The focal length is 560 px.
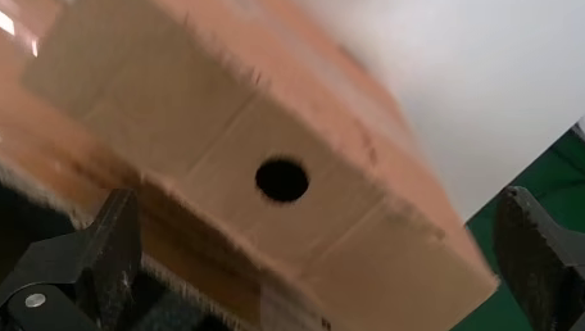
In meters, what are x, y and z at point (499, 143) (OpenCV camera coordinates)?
(0.164, -0.018, 0.450)

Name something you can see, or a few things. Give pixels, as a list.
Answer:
- small cardboard box (239, 117)

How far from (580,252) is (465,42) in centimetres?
31.4

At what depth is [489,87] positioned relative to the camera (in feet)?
1.41

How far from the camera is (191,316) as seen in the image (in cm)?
44.6

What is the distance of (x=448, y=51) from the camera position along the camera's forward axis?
41.5cm

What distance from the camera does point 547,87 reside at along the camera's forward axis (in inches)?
17.02

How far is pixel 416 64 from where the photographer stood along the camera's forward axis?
1.370ft

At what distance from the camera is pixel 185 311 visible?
0.44 m

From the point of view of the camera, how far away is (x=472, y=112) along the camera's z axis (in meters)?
0.44

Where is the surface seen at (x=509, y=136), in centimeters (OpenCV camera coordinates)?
(17.2, -2.3, 44.8)

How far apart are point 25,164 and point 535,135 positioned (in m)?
0.38

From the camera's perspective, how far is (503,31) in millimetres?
411
